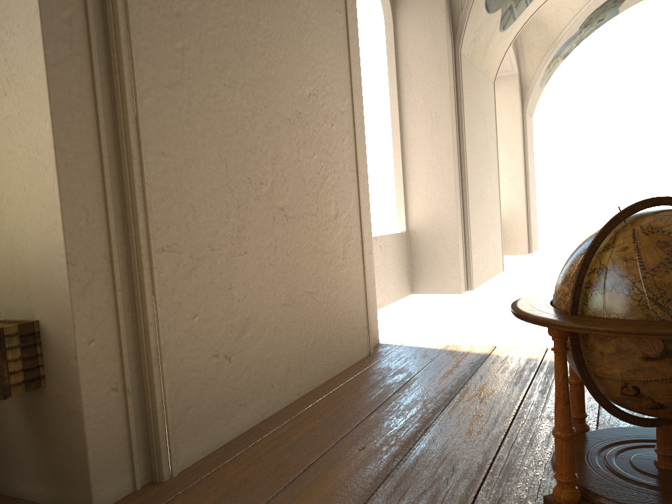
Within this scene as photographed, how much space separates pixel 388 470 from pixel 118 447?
151cm

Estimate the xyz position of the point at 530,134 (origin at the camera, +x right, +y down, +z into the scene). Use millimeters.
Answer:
(6014, -3980, 17983)

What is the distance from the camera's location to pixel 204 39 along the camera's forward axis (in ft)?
12.6

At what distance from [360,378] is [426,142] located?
5925 millimetres

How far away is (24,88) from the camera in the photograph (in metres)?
2.95

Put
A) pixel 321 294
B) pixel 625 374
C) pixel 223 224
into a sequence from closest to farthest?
pixel 625 374 → pixel 223 224 → pixel 321 294

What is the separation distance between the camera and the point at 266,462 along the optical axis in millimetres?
3550

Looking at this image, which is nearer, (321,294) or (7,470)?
(7,470)

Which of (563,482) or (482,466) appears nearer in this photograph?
(563,482)

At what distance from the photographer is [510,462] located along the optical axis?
3314mm

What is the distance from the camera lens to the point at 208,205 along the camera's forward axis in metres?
3.82

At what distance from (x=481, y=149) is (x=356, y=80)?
584cm

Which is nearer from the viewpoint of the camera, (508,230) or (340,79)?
(340,79)

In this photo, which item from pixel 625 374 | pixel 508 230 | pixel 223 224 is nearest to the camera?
pixel 625 374

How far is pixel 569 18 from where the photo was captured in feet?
50.7

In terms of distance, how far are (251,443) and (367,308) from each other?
99.4 inches

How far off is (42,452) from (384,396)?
2492 mm

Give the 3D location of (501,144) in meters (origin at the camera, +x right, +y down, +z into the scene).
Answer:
(4.88, -3.50, 17.12)

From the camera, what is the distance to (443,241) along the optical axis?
1013cm

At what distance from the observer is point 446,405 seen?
4358mm

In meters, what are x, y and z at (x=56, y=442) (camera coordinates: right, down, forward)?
(-1.50, 0.96, 3.12)

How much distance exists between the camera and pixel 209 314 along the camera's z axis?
12.5 feet

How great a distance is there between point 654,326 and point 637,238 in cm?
42
